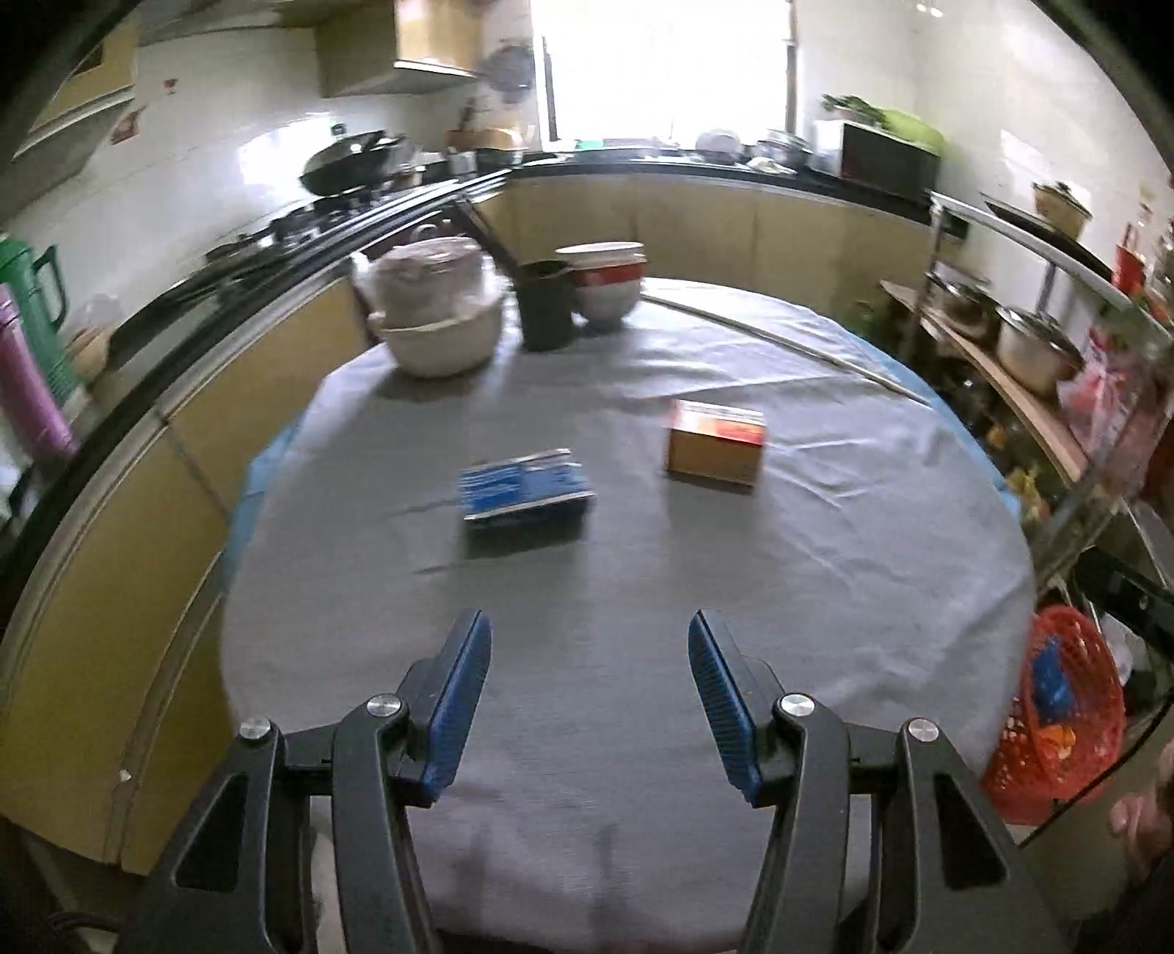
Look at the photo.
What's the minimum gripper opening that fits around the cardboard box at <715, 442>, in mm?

78 mm.

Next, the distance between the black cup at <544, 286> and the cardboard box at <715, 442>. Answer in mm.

302 mm.

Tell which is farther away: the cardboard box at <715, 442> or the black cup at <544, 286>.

The black cup.

